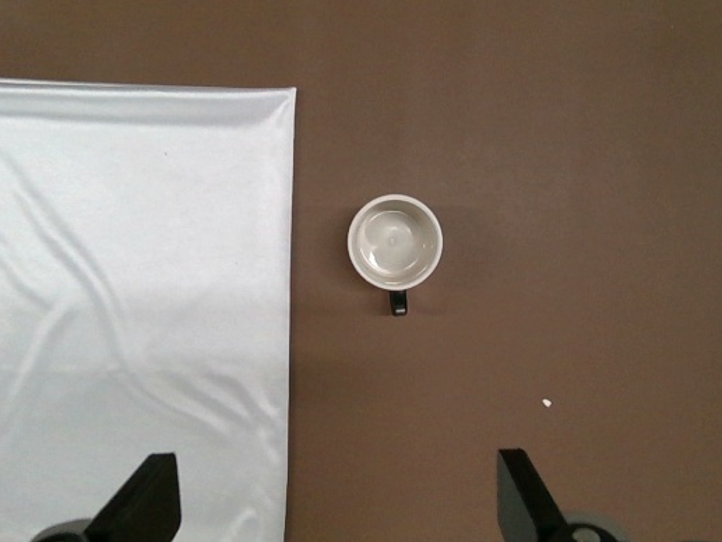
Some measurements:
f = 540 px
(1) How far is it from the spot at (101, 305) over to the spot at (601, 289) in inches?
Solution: 22.9
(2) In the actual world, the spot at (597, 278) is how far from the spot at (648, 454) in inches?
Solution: 8.6
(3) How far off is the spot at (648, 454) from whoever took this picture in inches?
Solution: 24.8
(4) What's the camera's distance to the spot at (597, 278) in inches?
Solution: 24.4
